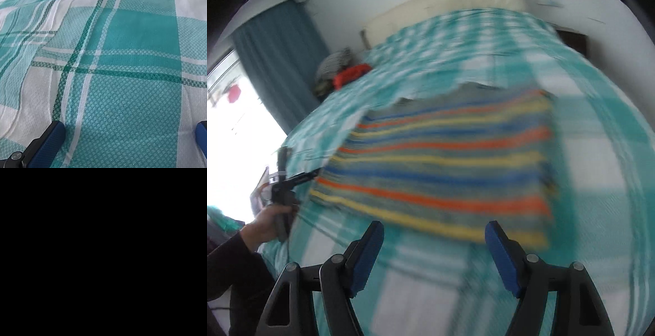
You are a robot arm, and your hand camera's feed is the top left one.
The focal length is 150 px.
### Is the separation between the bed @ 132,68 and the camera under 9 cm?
no

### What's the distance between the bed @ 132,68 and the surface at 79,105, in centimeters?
approx. 4.6 cm

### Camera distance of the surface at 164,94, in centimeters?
approx. 9.3 cm

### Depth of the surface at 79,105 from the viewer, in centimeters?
approx. 10.0 cm

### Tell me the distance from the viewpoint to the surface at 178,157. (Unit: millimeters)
approx. 70 mm

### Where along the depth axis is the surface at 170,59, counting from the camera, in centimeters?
approx. 10.9 cm

